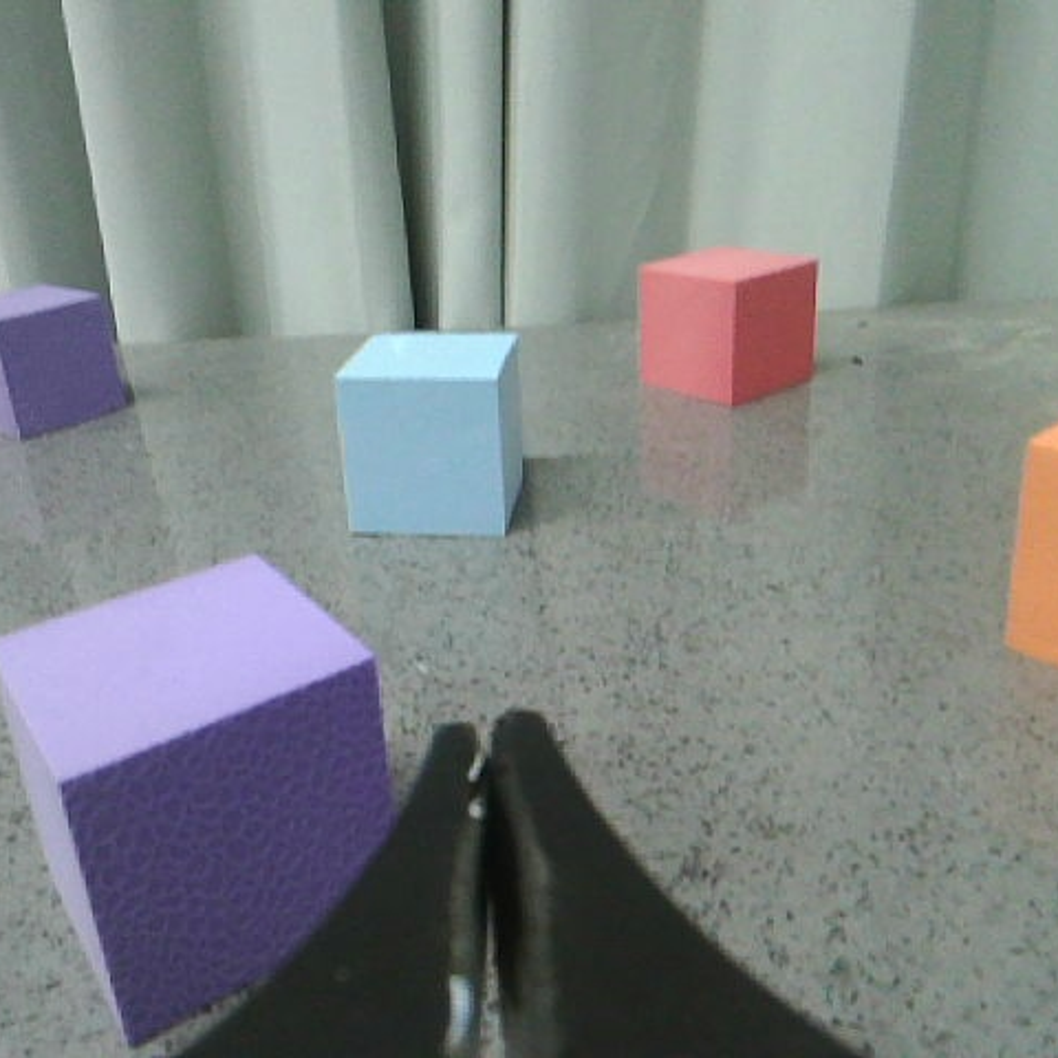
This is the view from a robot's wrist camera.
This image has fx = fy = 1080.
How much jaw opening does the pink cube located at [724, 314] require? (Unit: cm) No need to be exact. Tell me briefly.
Width-wise, the pink cube located at [724, 314] comes in at 8 cm.
